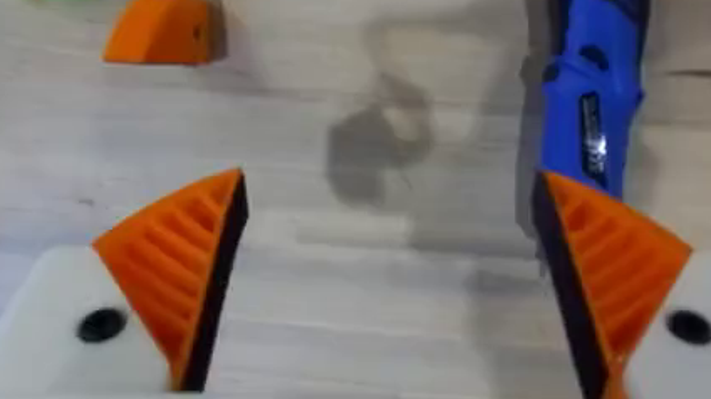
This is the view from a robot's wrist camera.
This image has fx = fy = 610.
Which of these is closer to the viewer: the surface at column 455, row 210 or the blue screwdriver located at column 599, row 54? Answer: Closer: the blue screwdriver located at column 599, row 54
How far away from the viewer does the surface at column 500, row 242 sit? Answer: The camera is 0.378 m from the surface at column 500, row 242.
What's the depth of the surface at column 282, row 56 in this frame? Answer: Approximately 0.367 m.
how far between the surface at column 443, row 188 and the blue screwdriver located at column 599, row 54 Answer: 0.119 m
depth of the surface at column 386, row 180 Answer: Its depth is about 0.377 m.
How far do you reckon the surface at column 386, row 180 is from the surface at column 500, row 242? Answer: It's about 0.081 m.
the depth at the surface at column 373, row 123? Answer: About 0.370 m from the camera.
